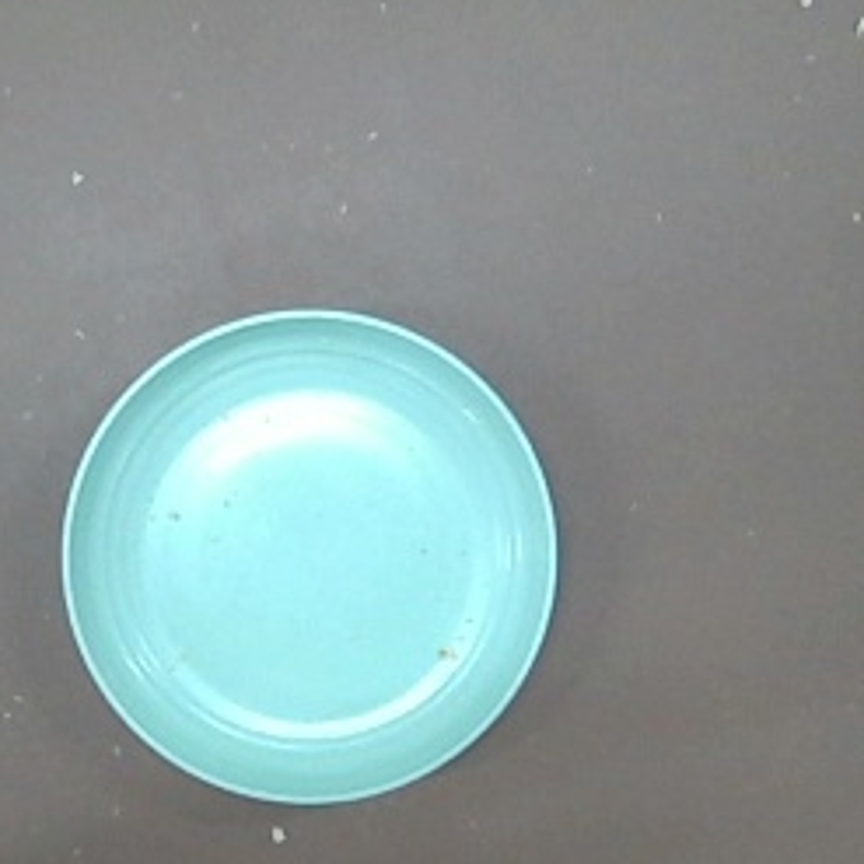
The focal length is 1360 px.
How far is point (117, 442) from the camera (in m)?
0.541
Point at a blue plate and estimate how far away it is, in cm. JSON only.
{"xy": [313, 536], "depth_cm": 55.6}
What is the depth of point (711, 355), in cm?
55.6
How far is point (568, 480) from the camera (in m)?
0.561
